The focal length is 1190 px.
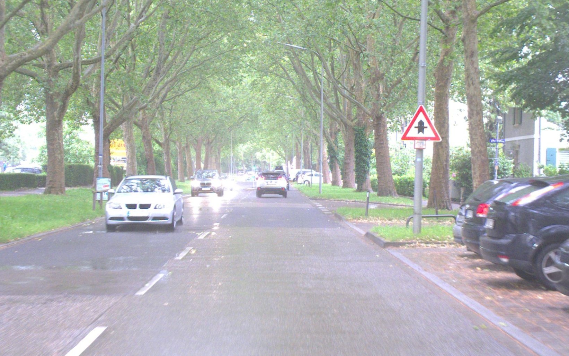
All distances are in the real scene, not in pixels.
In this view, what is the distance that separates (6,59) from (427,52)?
2899 cm

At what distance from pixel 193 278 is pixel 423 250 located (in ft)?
23.3

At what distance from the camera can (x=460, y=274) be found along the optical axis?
670 inches

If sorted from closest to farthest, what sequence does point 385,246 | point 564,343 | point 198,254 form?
point 564,343 < point 198,254 < point 385,246

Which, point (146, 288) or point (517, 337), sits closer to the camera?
point (517, 337)

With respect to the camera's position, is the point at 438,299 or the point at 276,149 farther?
the point at 276,149

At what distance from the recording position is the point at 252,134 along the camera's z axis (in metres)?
24.3

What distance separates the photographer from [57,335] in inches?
427

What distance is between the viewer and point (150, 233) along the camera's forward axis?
1093 inches

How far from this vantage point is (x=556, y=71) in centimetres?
3940

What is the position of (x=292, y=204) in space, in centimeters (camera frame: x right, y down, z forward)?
(15, 54, 2428)

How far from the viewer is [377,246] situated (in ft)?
78.8

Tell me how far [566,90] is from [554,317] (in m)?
30.5

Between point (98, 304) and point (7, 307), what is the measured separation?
3.28 ft

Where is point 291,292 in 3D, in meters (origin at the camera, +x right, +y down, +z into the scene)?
(0.09, 1.44, 14.95)

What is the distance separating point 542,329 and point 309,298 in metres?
3.57

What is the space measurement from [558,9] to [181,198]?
1688cm

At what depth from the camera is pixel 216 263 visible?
61.7 feet

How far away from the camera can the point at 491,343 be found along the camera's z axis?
1050cm

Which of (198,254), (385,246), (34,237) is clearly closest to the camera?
(198,254)

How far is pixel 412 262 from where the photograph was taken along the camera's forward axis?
19.8 m

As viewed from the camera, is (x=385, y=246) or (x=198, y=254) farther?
(x=385, y=246)

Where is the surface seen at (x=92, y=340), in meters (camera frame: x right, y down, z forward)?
(-1.70, 1.43, 10.54)
